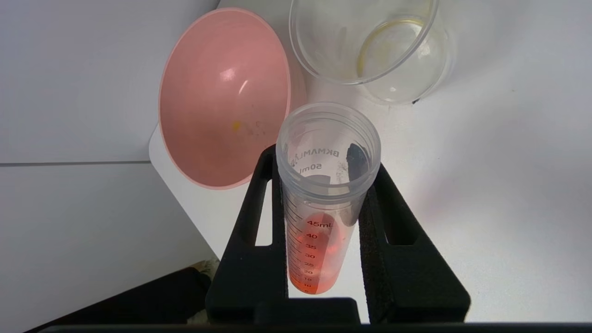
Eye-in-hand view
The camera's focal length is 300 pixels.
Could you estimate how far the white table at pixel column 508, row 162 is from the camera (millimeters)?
~209 mm
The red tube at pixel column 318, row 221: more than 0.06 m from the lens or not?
yes
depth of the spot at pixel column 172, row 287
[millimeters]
~1118 mm
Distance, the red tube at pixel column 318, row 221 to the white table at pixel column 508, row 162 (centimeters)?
~18.0 cm
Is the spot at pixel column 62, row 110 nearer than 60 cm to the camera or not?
yes
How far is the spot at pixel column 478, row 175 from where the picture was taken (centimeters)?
~21.9 cm
